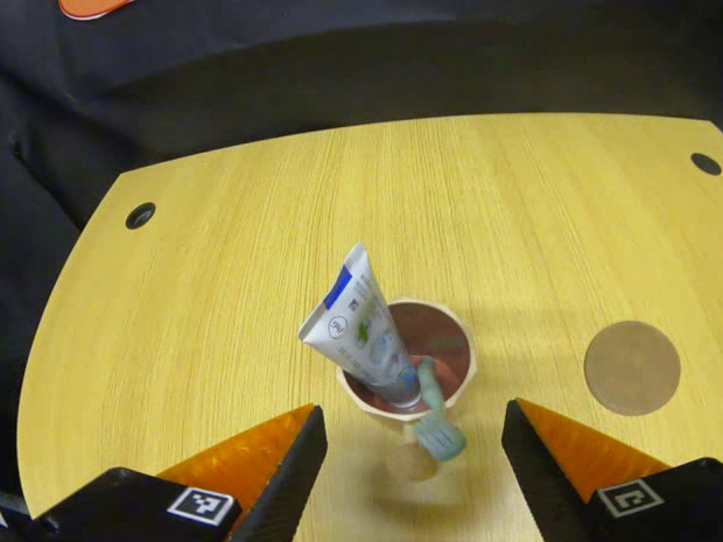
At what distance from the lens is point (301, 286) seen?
35.5 cm

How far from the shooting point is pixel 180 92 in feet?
1.42

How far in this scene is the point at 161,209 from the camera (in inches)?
19.03

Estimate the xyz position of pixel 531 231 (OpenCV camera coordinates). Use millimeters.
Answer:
(169, -45, 344)

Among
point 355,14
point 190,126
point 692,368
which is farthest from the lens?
point 190,126

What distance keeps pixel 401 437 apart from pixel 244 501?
0.639 feet

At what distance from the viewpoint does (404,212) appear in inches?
15.45

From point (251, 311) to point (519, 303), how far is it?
24.7 centimetres

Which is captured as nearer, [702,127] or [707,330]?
[707,330]

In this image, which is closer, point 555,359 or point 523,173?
point 555,359

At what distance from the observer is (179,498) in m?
0.07

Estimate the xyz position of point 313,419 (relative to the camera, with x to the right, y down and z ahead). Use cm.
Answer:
(-2.1, 6.8, 14.0)

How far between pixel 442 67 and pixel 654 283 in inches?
15.17

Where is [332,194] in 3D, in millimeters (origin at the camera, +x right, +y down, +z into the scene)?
(-35, -102, 430)

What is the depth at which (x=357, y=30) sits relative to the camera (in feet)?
1.19

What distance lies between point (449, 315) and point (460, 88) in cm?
39.6

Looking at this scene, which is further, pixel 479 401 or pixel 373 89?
pixel 373 89

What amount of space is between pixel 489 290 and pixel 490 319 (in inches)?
1.29

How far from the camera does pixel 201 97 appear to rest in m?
0.44

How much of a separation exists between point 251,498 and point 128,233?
0.51m

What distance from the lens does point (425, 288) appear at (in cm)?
32.8

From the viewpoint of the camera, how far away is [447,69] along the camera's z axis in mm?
407

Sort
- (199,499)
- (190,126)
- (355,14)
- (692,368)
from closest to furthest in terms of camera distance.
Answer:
(199,499) → (692,368) → (355,14) → (190,126)
